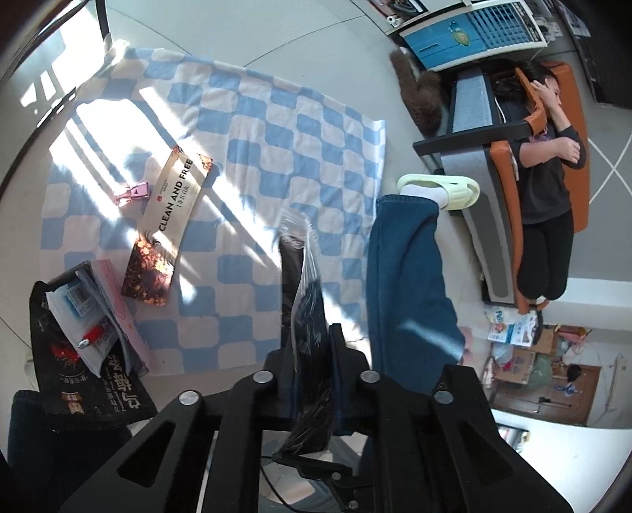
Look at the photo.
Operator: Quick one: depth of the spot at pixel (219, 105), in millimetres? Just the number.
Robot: 277
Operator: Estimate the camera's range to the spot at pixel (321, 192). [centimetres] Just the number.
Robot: 39.5
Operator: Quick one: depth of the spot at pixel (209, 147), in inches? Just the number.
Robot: 11.0
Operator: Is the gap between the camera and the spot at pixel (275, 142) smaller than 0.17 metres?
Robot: no
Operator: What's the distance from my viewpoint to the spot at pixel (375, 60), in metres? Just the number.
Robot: 0.515
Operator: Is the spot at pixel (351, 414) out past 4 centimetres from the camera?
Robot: yes
